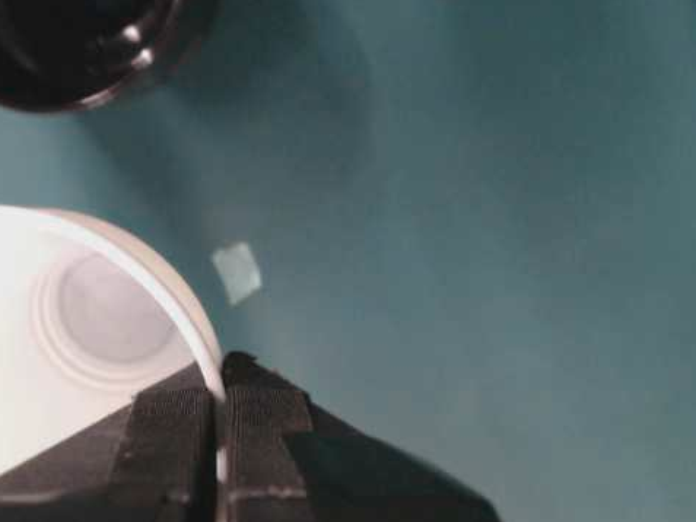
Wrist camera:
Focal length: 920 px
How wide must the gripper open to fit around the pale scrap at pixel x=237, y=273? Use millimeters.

Maybe 13 millimeters.

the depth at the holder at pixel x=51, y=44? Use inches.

It's roughly 10.5 inches from the lens.

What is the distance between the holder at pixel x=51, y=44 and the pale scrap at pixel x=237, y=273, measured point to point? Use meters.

Somewhere around 0.088 meters.

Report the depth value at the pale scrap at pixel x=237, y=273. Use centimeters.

Approximately 29.6 centimeters.

